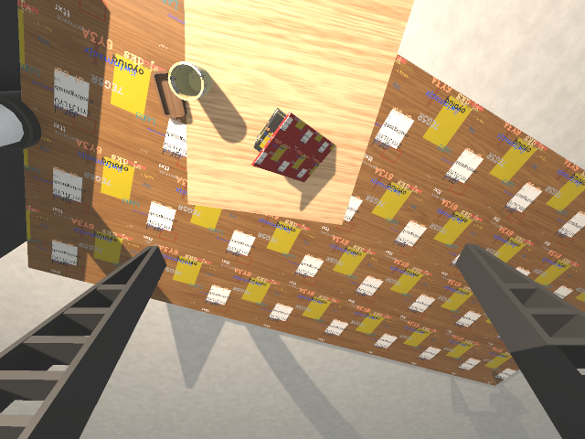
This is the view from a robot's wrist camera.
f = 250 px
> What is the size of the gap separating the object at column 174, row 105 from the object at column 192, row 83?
1.1 cm
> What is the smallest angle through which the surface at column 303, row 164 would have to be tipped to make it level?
44 degrees
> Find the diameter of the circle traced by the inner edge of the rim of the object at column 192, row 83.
4.3 cm
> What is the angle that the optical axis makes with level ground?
60 degrees
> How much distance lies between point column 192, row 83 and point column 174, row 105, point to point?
4.9 cm
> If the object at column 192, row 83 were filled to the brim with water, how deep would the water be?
6.9 cm
